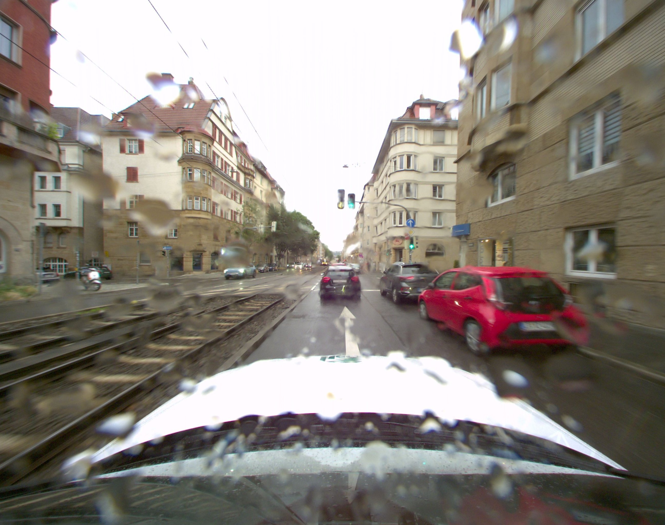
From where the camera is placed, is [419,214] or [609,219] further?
[419,214]

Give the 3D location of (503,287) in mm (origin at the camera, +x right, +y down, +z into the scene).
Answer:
(2716, 431, 4060)

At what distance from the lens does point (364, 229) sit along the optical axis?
55.8m

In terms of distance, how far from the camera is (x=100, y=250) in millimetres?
32229

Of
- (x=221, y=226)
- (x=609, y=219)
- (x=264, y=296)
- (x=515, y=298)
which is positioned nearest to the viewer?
(x=515, y=298)

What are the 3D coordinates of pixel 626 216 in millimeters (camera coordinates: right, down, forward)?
(6768, -1025, 5829)

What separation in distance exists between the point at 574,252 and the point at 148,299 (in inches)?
591

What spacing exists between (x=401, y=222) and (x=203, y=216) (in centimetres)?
2493

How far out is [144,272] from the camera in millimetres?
29605

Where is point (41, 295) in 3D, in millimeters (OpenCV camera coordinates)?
(-12546, 1441, 10551)

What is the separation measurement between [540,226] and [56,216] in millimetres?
48086

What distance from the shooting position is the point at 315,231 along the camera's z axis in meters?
74.4

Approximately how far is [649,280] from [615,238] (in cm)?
112

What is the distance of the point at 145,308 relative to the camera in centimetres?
874

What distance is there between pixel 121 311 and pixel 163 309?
3.68 feet

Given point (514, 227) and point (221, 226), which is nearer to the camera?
point (514, 227)

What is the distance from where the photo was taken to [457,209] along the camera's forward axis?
46.3ft

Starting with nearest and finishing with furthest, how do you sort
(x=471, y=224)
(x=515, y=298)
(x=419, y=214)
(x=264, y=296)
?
(x=515, y=298) < (x=264, y=296) < (x=471, y=224) < (x=419, y=214)

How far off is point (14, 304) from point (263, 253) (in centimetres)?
4543

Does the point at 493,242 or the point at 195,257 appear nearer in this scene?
the point at 493,242

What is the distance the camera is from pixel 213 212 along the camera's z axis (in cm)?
3228

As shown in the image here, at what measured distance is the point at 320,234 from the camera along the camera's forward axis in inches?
2894

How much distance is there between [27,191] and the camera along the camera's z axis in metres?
13.0
